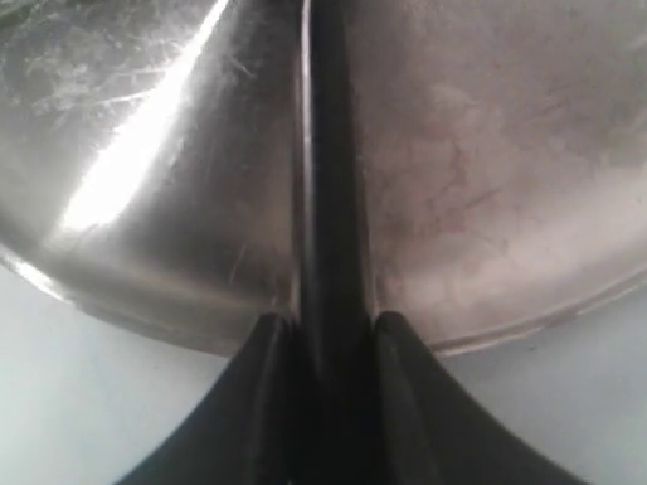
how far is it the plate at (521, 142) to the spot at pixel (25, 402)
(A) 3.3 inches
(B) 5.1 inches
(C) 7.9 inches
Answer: (B) 5.1 inches
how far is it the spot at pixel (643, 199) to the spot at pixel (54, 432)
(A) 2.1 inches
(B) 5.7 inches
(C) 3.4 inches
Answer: (B) 5.7 inches
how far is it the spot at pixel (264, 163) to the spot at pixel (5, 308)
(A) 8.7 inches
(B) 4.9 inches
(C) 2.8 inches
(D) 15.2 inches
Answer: (C) 2.8 inches
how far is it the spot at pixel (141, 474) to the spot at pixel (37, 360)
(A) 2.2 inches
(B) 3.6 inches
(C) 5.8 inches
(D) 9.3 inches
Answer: (B) 3.6 inches
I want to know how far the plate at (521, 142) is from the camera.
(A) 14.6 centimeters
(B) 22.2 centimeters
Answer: (A) 14.6 centimeters
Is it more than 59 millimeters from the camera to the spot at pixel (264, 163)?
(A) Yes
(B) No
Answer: (A) Yes
